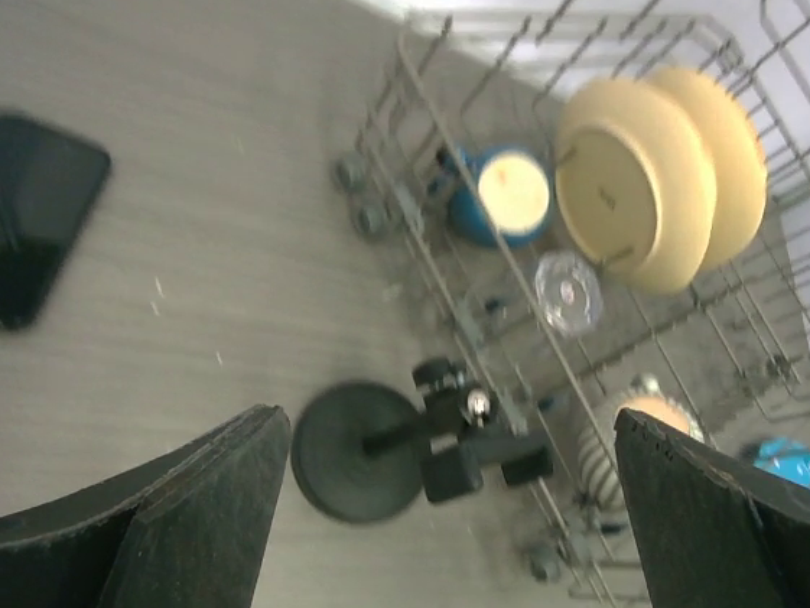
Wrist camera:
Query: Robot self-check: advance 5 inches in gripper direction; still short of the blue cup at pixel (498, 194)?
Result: yes
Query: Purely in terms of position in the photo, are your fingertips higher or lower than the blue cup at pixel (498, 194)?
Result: lower
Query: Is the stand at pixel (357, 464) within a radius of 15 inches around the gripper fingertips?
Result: yes
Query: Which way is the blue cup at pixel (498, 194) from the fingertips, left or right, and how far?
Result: right 1.3 inches
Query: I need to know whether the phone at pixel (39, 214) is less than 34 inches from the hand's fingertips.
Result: yes
